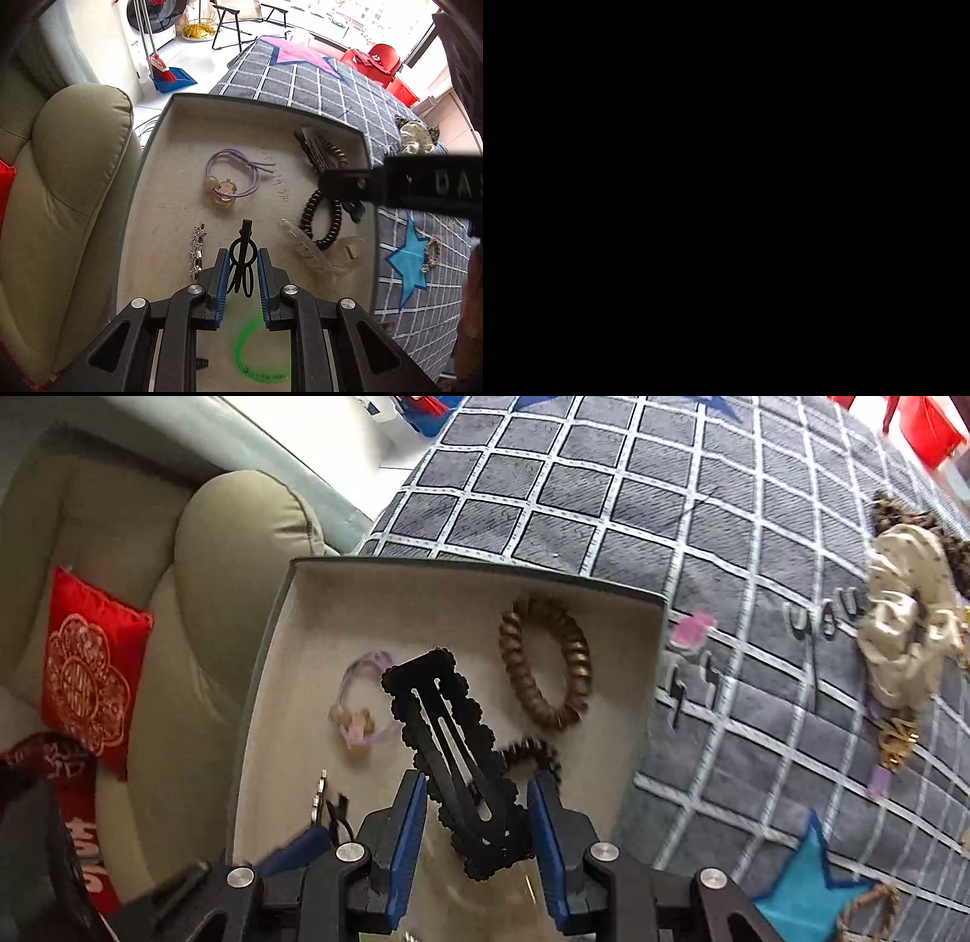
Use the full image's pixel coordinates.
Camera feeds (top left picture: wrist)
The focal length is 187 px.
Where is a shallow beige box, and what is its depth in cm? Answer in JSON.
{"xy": [181, 169], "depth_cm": 16.3}
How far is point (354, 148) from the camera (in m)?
0.178
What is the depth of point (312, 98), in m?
0.221
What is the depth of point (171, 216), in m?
0.150
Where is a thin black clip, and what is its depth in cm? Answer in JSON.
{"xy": [242, 262], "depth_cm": 13.8}
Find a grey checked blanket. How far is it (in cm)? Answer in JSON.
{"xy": [332, 90], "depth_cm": 23.8}
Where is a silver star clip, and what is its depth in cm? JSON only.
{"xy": [198, 250], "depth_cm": 14.0}
